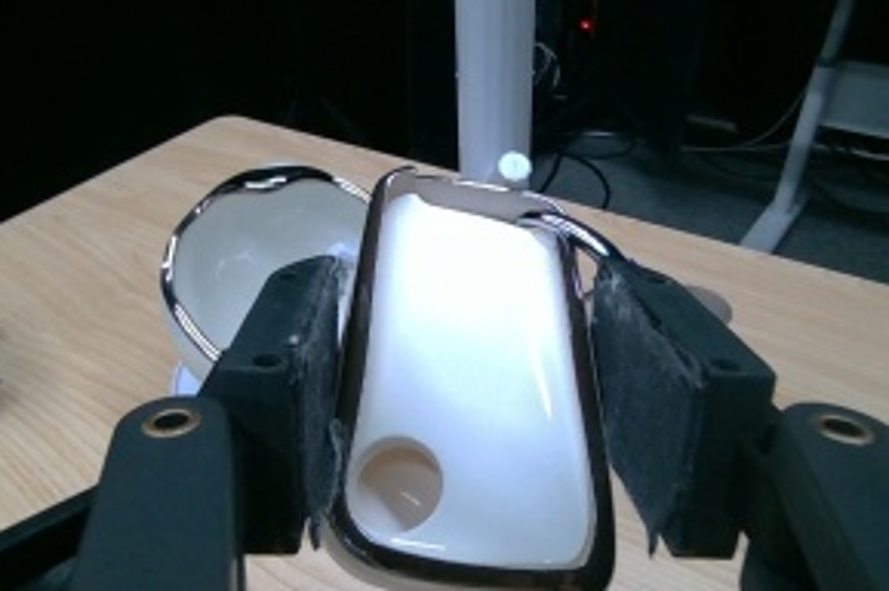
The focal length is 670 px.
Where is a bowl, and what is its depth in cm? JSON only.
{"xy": [253, 250], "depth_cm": 38.3}
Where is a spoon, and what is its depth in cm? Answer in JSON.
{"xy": [469, 383], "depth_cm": 8.5}
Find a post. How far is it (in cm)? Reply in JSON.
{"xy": [496, 44], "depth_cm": 16.9}
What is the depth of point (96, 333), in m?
0.47
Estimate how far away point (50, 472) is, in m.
0.37
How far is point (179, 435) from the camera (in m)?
0.07
